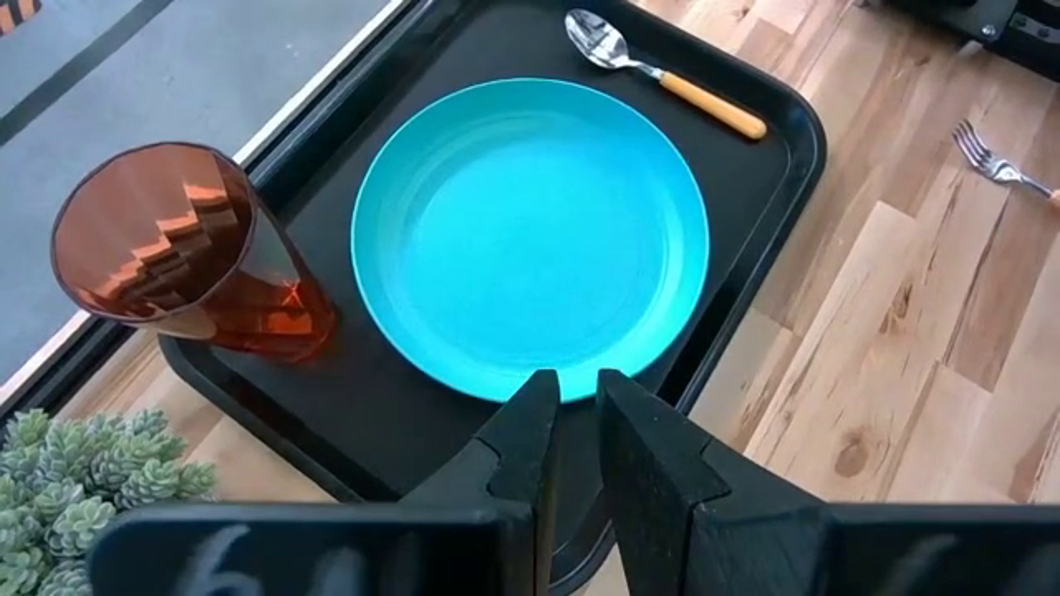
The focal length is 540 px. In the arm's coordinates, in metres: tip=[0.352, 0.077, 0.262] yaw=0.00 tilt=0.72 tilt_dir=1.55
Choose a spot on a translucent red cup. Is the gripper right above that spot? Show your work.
Translucent red cup: pixel (178, 262)
Where the gripper would land: (543, 476)
Error right in the picture ≈ -0.204 m
Error up in the picture ≈ 0.106 m
Picture right, in the arm's axes = (cos(yaw), sin(yaw)) = (cos(0.00), sin(0.00)) = (1.000, 0.000)
Picture up, in the arm's axes = (-sin(yaw), cos(yaw)) = (0.000, 1.000)
Move = error right × picture right + error up × picture up = -0.204 × (1.000, 0.000) + 0.106 × (0.000, 1.000) = (-0.204, 0.106) m
New position = tip + move = (0.352, 0.077) + (-0.204, 0.106) = (0.148, 0.183) m
Length of the move = √((-0.204)² + 0.106²) = 0.230 m
Lined up (within 0.02 m)? 0.230 ≥ 0.02, so no
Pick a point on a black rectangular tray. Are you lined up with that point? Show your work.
Black rectangular tray: pixel (351, 413)
Where the gripper would land: (543, 476)
Error right in the picture ≈ -0.131 m
Error up in the picture ≈ 0.041 m
Picture right, in the arm's axes = (cos(yaw), sin(yaw)) = (cos(0.00), sin(0.00)) = (1.000, 0.000)
Picture up, in the arm's axes = (-sin(yaw), cos(yaw)) = (0.000, 1.000)
Move = error right × picture right + error up × picture up = -0.131 × (1.000, 0.000) + 0.041 × (0.000, 1.000) = (-0.131, 0.041) m
New position = tip + move = (0.352, 0.077) + (-0.131, 0.041) = (0.221, 0.118) m
Length of the move = √((-0.131)² + 0.041²) = 0.137 m
Lined up (within 0.02 m)? 0.137 ≥ 0.02, so no
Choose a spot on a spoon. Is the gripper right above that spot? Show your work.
Spoon: pixel (598, 40)
Where the gripper would land: (543, 476)
Error right in the picture ≈ 0.049 m
Error up in the picture ≈ 0.356 m
Picture right, in the arm's axes = (cos(yaw), sin(yaw)) = (cos(0.00), sin(0.00)) = (1.000, 0.000)
Picture up, in the arm's axes = (-sin(yaw), cos(yaw)) = (0.000, 1.000)
Move = error right × picture right + error up × picture up = 0.049 × (1.000, 0.000) + 0.356 × (0.000, 1.000) = (0.049, 0.356) m
New position = tip + move = (0.352, 0.077) + (0.049, 0.356) = (0.401, 0.433) m
Length of the move = √(0.049² + 0.356²) = 0.359 m
Lined up (within 0.02 m)? 0.359 ≥ 0.02, so no
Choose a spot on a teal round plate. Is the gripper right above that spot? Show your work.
Teal round plate: pixel (532, 237)
Where the gripper would land: (543, 476)
Error right in the picture ≈ -0.008 m
Error up in the picture ≈ 0.174 m
Picture right, in the arm's axes = (cos(yaw), sin(yaw)) = (cos(0.00), sin(0.00)) = (1.000, 0.000)
Picture up, in the arm's axes = (-sin(yaw), cos(yaw)) = (0.000, 1.000)
Move = error right × picture right + error up × picture up = -0.008 × (1.000, 0.000) + 0.174 × (0.000, 1.000) = (-0.008, 0.174) m
New position = tip + move = (0.352, 0.077) + (-0.008, 0.174) = (0.344, 0.251) m
Length of the move = √((-0.008)² + 0.174²) = 0.174 m
Lined up (within 0.02 m)? 0.174 ≥ 0.02, so no
